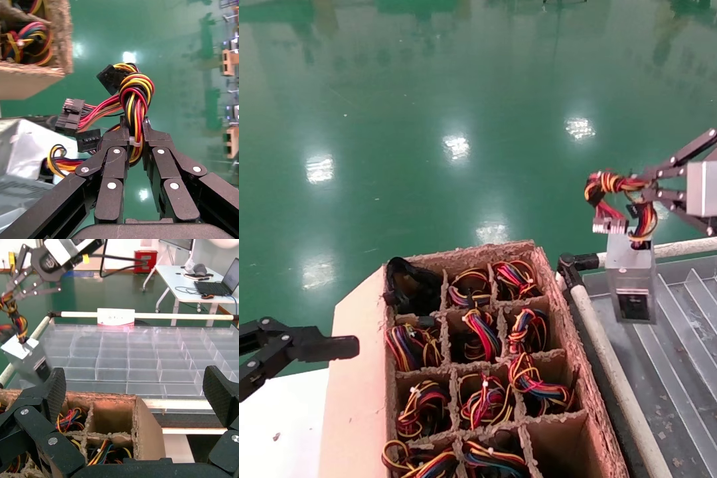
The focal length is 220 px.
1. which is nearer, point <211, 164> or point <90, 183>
point <90, 183>
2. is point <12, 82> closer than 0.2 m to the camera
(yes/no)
no
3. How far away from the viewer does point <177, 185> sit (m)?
0.087
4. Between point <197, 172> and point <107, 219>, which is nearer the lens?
point <107, 219>
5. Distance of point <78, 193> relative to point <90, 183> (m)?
0.009
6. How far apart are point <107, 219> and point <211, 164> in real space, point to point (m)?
4.433
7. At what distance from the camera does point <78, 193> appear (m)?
0.091
